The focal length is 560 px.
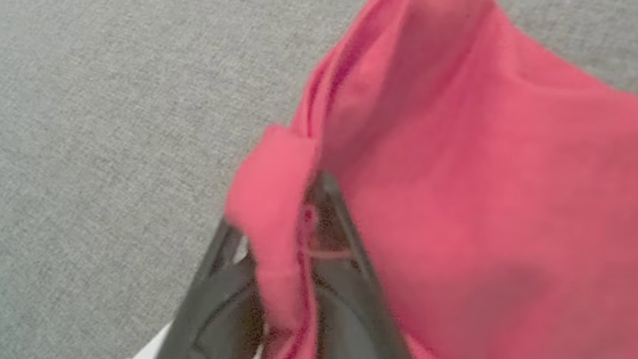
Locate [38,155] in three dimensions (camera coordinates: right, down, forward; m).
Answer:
(-0.120, -0.010, 0.232)

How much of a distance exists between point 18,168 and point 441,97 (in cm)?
18.8

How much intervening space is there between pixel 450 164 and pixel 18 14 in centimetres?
28.2

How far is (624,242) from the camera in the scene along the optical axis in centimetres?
11.7

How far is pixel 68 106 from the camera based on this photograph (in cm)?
23.9

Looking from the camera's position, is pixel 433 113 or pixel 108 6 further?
pixel 108 6

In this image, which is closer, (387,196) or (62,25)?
(387,196)

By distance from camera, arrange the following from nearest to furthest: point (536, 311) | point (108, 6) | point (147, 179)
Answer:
point (536, 311) → point (147, 179) → point (108, 6)

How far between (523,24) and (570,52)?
18 mm

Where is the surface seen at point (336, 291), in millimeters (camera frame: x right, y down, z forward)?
(2, 15, 75)

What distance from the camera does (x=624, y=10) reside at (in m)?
0.162

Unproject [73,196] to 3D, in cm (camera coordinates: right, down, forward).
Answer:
(-9.5, 0.7, 21.1)

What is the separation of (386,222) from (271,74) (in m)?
0.096

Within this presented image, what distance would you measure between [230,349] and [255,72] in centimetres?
14.8

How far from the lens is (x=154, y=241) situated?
185 mm

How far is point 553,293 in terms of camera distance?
0.115m

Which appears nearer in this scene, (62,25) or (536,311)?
(536,311)

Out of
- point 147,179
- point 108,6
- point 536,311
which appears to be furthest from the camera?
point 108,6

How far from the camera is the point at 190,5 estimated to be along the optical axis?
0.242m

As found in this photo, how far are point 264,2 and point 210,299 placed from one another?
173mm

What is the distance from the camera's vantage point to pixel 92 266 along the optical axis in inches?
7.55

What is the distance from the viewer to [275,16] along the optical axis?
0.216 metres

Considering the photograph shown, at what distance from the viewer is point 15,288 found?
20.2cm
